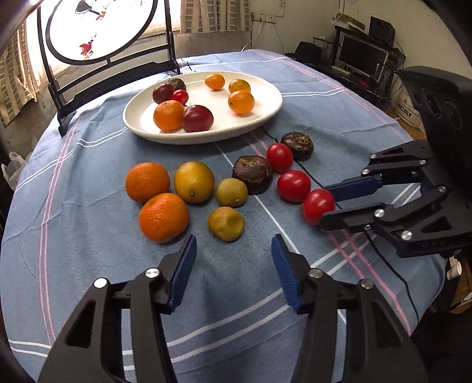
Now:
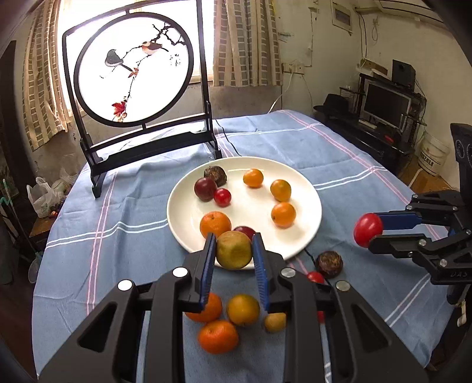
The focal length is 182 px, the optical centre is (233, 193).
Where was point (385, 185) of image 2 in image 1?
[355, 102]
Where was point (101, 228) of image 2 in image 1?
[64, 153]
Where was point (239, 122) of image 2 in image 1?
[205, 57]
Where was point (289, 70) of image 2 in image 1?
[260, 19]
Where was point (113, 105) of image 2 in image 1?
[80, 46]
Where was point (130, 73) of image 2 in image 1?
[98, 16]
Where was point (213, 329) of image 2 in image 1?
[155, 201]
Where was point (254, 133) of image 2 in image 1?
[219, 63]
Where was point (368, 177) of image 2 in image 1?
[336, 94]
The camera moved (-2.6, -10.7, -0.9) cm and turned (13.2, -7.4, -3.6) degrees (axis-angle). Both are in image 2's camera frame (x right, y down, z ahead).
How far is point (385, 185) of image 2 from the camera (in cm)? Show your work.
Match in image 1: (355, 102)
Lens distortion: too large to triangulate
Depth by eye ≈ 33.7 cm
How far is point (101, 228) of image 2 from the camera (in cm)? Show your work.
Match in image 1: (64, 153)
Lens distortion: too large to triangulate
Depth by eye ≈ 28.8 cm
